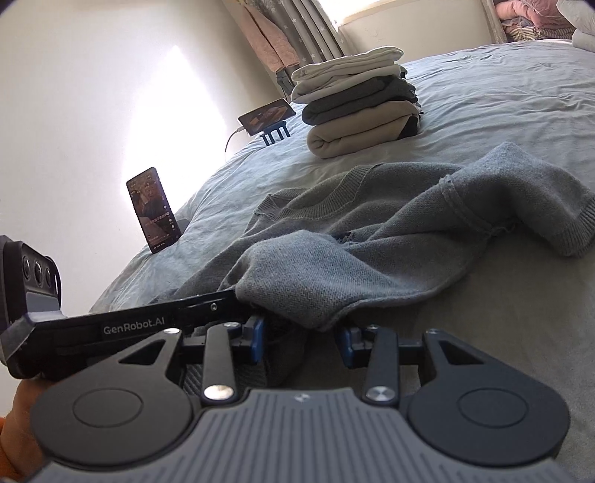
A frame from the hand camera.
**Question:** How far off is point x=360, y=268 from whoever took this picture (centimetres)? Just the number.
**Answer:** 13.5

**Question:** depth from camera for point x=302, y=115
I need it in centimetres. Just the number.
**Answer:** 42.1

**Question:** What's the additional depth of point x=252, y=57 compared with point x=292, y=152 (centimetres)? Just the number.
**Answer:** 149.3

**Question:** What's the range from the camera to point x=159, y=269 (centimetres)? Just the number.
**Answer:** 40.0

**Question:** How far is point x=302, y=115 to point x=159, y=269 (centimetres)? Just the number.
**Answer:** 34.1

